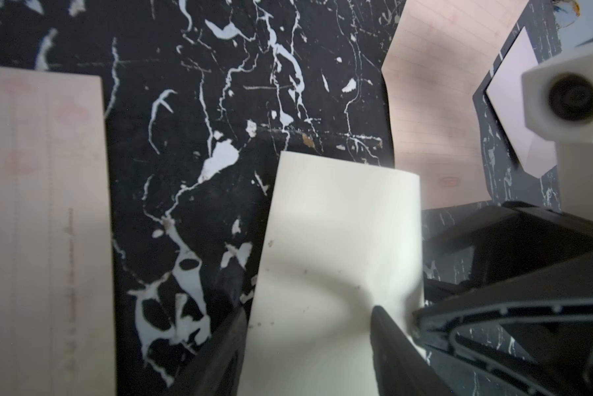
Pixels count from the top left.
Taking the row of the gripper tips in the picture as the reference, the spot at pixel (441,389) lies below it.
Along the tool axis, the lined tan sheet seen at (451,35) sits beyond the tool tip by 6 inches.
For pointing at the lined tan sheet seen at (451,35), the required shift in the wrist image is up.
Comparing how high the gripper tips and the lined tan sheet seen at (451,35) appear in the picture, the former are lower.
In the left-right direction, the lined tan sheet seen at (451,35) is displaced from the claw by 4 inches to the right.
